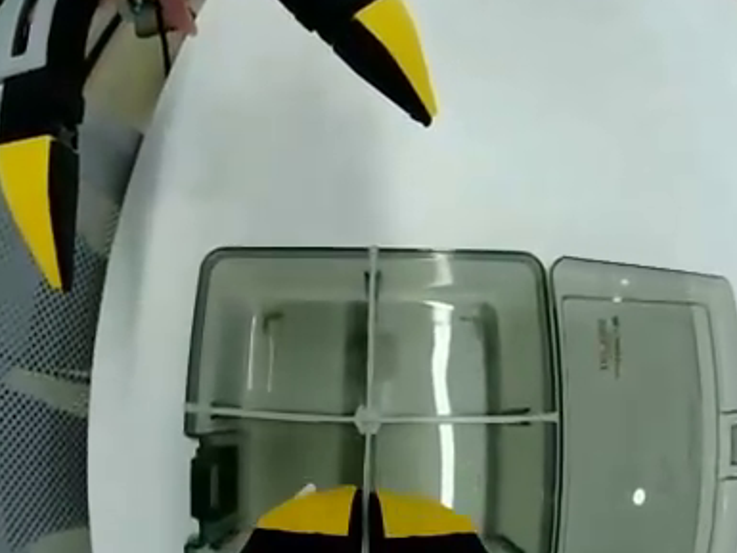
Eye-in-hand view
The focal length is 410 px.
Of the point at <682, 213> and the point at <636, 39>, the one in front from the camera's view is the point at <682, 213>.
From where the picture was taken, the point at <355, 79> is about 22 cm away.
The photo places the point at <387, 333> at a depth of 17 cm.
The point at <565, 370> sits 13 cm from the camera.
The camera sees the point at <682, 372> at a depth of 13 cm.
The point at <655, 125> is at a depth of 21 cm.
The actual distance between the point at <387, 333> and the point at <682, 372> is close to 13 cm.
